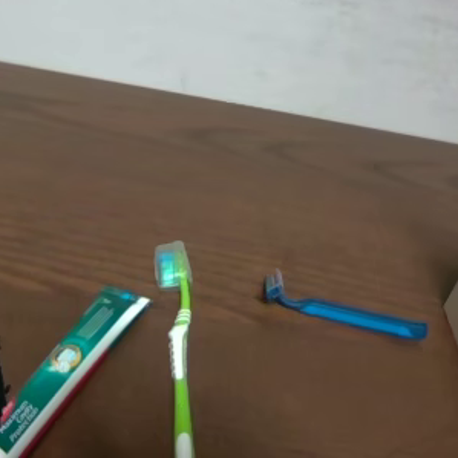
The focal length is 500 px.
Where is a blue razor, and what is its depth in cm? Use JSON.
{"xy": [382, 322], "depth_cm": 33.3}
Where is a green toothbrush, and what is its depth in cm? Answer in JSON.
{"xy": [173, 274], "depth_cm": 33.4}
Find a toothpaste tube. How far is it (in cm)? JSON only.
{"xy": [31, 412], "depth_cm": 22.8}
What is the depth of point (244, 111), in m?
0.604
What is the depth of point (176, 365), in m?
0.278
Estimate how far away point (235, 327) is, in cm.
32.0
